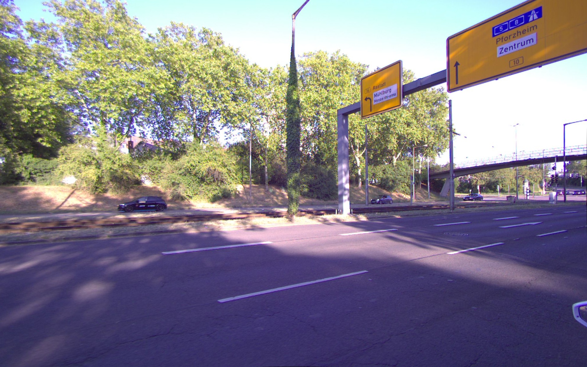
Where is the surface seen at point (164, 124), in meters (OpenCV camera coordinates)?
(-17.34, -7.86, 39.90)

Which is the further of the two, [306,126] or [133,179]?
[306,126]

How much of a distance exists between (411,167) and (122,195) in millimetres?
48224

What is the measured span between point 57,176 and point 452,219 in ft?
112

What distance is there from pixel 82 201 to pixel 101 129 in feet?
25.5

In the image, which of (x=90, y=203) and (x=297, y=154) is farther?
(x=90, y=203)

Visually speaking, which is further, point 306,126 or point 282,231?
point 306,126

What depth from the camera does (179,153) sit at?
43.1m

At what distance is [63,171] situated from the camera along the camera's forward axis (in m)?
28.8

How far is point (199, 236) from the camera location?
32.6 feet

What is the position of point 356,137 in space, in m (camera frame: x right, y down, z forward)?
(11.28, -8.77, 56.45)

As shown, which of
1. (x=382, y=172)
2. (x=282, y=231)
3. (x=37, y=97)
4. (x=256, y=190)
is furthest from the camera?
(x=382, y=172)

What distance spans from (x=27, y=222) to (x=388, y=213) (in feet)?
60.7

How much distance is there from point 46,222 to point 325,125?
39321 millimetres

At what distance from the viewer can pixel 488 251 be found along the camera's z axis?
755 centimetres

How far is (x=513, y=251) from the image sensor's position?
24.9 feet

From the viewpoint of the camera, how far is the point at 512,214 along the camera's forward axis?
60.3 feet

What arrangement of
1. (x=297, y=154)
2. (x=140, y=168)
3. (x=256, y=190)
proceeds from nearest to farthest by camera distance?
(x=297, y=154) → (x=140, y=168) → (x=256, y=190)

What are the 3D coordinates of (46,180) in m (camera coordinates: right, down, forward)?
(-28.56, -0.55, 34.49)

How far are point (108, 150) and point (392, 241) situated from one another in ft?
105

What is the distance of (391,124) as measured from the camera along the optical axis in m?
51.6

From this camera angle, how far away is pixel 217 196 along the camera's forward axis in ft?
125

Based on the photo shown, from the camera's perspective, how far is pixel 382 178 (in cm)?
5905
